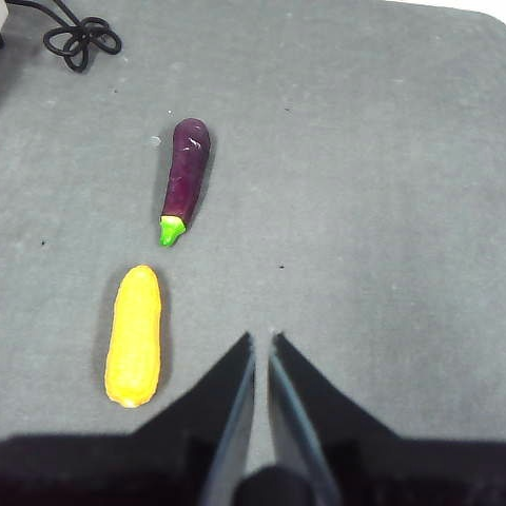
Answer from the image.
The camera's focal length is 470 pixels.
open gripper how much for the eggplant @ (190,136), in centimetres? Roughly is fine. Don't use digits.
Three centimetres.
